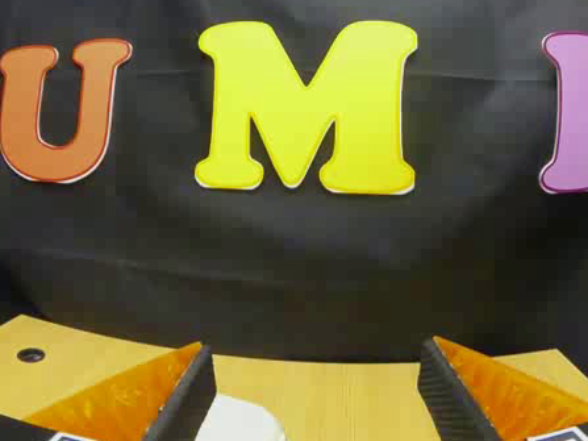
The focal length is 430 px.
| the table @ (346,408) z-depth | 56.3 centimetres. |
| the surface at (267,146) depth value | 62.6 centimetres. |
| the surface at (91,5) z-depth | 61.9 centimetres. |
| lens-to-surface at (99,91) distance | 64.1 centimetres. |
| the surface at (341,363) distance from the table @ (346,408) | 12.6 centimetres. |
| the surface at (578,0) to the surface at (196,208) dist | 78.8 centimetres. |
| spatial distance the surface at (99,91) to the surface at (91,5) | 19.8 centimetres. |
